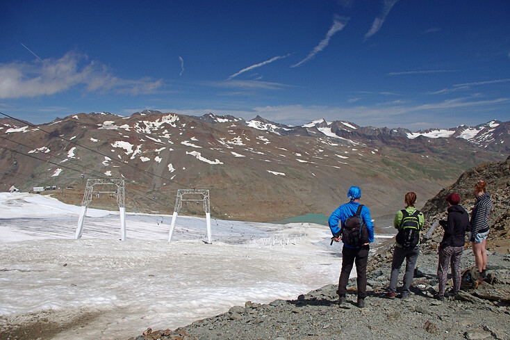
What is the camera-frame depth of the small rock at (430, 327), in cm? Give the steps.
Edge pixels: (424, 323), (438, 331)
Physical size parallel to the image plane ≈ 31.5 cm
Size in pixels = √((438 − 424)² + (331 − 323)²) = 16 px
Focal length ≈ 340 px
Distance from the camera = focal length × physical size ÷ size in pixels = 340 × 31.5 ÷ 16 = 669.4 cm
